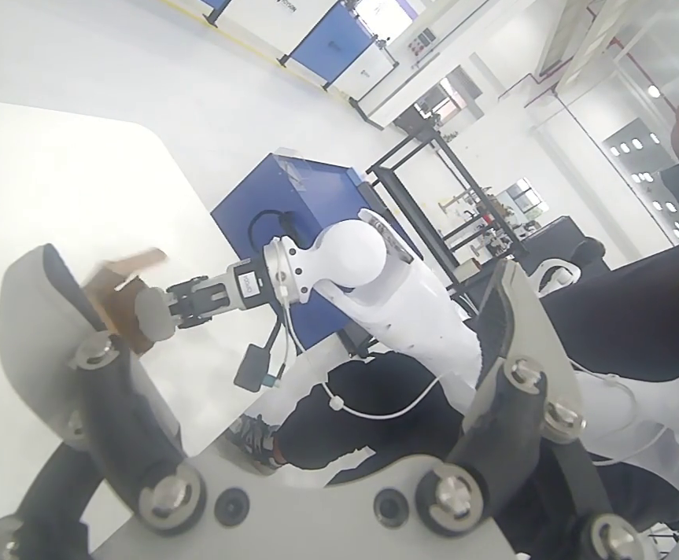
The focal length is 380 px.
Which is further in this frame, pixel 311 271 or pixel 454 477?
pixel 311 271

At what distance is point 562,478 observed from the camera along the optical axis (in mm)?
79

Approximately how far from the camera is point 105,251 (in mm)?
527

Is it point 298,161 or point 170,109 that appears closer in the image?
point 298,161

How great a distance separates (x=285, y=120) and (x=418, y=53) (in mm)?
3306

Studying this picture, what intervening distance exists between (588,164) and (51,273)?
760.1cm

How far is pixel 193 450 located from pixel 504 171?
22.992 ft

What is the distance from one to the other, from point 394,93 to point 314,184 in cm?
571.6

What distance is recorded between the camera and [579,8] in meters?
5.821

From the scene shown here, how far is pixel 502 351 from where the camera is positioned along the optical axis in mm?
98

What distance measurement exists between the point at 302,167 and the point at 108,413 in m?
0.914

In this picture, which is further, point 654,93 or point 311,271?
point 654,93

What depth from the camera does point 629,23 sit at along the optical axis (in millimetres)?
5742

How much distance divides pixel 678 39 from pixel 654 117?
1182mm

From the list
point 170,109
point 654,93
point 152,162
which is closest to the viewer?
point 152,162

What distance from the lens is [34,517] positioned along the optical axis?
67 mm

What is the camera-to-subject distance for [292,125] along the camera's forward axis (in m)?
3.662

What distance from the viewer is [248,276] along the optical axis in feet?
1.385

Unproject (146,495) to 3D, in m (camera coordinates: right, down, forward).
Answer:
(-0.030, 0.034, 0.059)

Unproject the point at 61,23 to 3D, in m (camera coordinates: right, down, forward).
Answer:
(-1.510, -1.385, 1.770)

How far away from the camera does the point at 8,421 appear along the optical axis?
342 mm

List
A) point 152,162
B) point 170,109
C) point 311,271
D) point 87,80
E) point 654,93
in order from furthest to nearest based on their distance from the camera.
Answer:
1. point 654,93
2. point 170,109
3. point 87,80
4. point 152,162
5. point 311,271

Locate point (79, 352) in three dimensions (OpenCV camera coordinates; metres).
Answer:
(-0.052, 0.015, 0.072)
